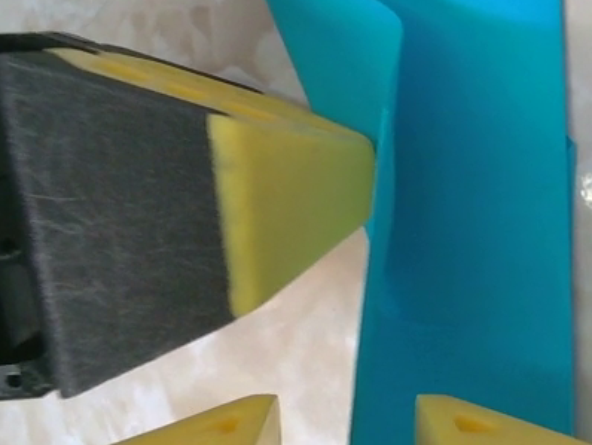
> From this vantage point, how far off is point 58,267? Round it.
9 cm.
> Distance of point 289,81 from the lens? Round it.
15 cm.
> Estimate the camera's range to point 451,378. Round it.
12 cm.
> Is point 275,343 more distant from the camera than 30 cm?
No.
